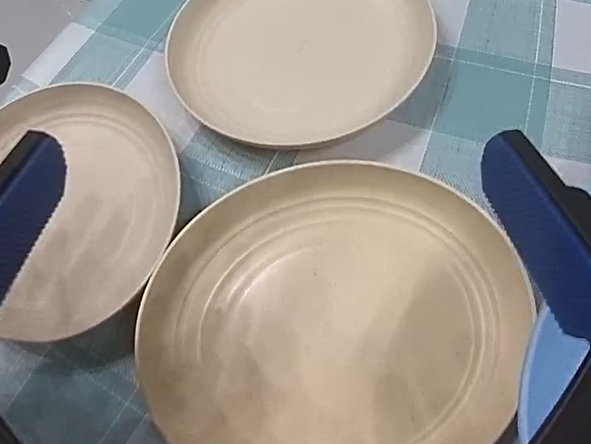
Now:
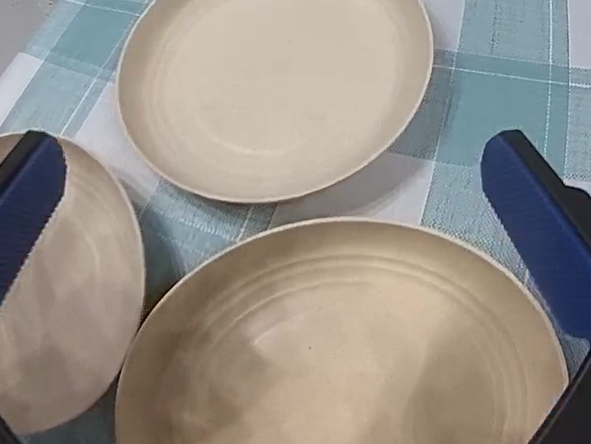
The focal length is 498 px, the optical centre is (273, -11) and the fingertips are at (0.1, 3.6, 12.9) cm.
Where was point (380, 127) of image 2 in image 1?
[385, 97]
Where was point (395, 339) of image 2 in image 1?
[388, 270]
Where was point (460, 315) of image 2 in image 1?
[445, 253]
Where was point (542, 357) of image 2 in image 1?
[514, 294]
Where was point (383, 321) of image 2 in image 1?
[378, 254]
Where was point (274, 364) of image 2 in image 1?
[280, 287]
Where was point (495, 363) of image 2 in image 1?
[473, 297]
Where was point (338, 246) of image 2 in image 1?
[344, 185]
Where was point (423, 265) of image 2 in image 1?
[415, 209]
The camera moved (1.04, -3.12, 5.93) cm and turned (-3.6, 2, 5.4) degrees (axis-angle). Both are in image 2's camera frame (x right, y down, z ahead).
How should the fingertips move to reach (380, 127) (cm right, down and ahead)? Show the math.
Match in image 1: (385, 97)
Lens distortion: small
Without the rotation = (385, 97) rotated by (3.6, -2, -5.4) degrees = (374, 54)
Shift in y = 54 - 127 = -73 px
Pixels from centre = 54 - (-11) = 65 px
Depth = (focal length * move down - pixels from centre * move ahead) / shift = (498 * (-3.12) - 65 * 5.93) / (-73) = (-1553.76 - 385.45) / (-73) = -1939.21 / (-73) = 26.6 cm
Right of the camera: about 6.0 cm
Down from the camera: about 7.7 cm
Offset = (right, down, depth) - fingertips = (6.0, 7.7, 26.6) - (0.1, 3.6, 12.9) = (5.9, 4.1, 13.7) cm
Would the fingertips close on that exact spot? no
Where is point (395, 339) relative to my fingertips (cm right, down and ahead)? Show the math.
Match in image 1: (388, 270)
Lens distortion: too large to triangulate
Estimated depth: about 18.0 cm
Right of the camera: about 5.5 cm
Down from the camera: about 15.9 cm
Offset = (right, down, depth) - fingertips = (5.5, 15.9, 18.0) - (0.1, 3.6, 12.9) = (5.4, 12.3, 5.1) cm
Would the fingertips close on that exact spot? no
